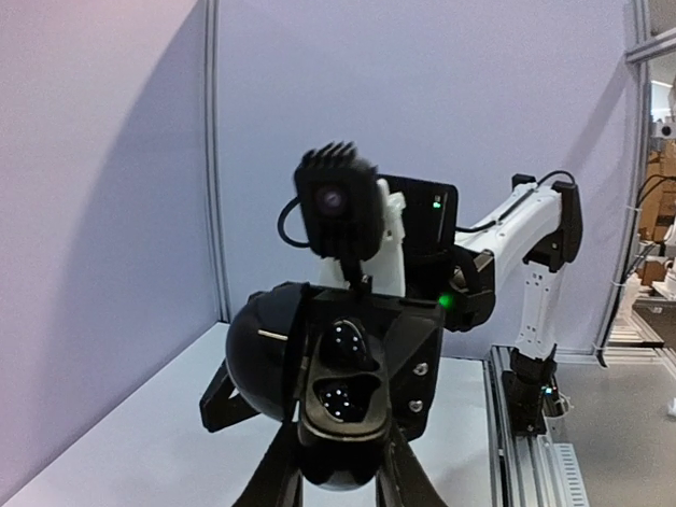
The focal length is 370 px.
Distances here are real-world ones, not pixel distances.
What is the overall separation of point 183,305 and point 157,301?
0.098m

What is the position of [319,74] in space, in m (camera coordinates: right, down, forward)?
(-0.043, -0.406, 0.767)

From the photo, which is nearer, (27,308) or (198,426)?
(27,308)

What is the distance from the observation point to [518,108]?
67.3 cm

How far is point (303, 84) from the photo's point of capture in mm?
783

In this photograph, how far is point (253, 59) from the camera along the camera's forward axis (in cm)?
79.4

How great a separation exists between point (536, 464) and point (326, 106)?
2.727ft

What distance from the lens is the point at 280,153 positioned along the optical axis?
849 millimetres

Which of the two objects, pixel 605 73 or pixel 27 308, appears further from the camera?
pixel 605 73

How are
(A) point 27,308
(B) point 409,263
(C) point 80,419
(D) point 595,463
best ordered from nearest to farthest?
(B) point 409,263, (A) point 27,308, (D) point 595,463, (C) point 80,419

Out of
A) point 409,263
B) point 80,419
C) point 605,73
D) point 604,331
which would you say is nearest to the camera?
point 409,263

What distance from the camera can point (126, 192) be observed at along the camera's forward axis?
0.633m

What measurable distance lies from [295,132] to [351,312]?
0.713 meters

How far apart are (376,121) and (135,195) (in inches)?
21.04

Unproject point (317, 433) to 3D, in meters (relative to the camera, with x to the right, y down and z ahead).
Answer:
(-0.004, 0.038, 0.072)

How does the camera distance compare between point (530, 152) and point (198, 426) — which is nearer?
point (198, 426)

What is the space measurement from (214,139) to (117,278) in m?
0.440

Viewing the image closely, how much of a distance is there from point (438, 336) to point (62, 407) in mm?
662

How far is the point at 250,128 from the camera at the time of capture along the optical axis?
850mm

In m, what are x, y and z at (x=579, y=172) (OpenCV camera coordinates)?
(0.530, -0.175, 0.672)

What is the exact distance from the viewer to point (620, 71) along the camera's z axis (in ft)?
1.876

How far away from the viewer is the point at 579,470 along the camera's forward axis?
0.448 meters

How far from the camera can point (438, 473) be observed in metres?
0.499
